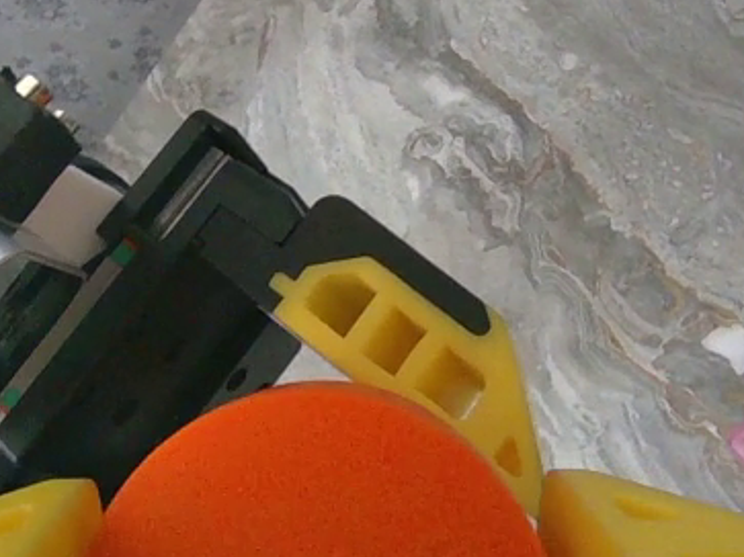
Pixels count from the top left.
Moving straight at a fixed speed, which of the white pill at (724,347) or the orange cap at (322,547) would take the camera fewer seconds to touch?
=> the orange cap
Suppose I rotate this shot 90° clockwise to make it portrait. Will the white pill at (724,347) sit higher or lower in the frame than the orange cap at (322,547)?
=> lower
If the only one of the white pill at (724,347) and the orange cap at (322,547) left unmoved is the one nearest the lens, is the white pill at (724,347) left unmoved?
=> no
If the white pill at (724,347) were dragged vertically to the bottom of the photo, would the bottom-left quarter contain it?
=> no
